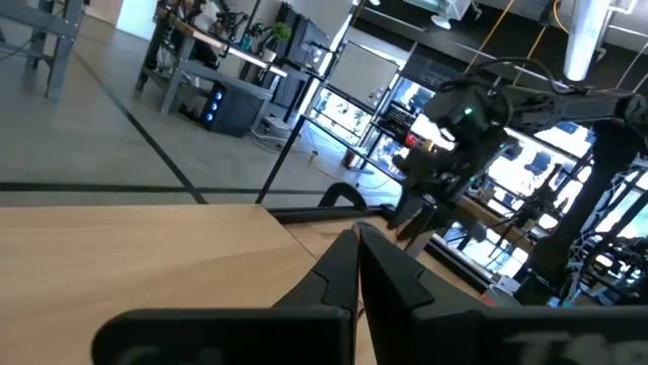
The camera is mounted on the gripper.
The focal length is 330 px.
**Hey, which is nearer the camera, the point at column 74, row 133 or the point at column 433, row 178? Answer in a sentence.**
Between the point at column 74, row 133 and the point at column 433, row 178, the one closer to the camera is the point at column 433, row 178.

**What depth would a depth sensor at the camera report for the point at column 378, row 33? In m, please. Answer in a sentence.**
In camera coordinates, the point at column 378, row 33 has a depth of 4.67 m.

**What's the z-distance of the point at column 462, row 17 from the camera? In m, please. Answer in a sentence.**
From the viewpoint of this photo, the point at column 462, row 17 is 4.24 m away.

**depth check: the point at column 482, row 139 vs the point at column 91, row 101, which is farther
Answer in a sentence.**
Given the point at column 482, row 139 and the point at column 91, row 101, the farther one from the lens is the point at column 91, row 101.

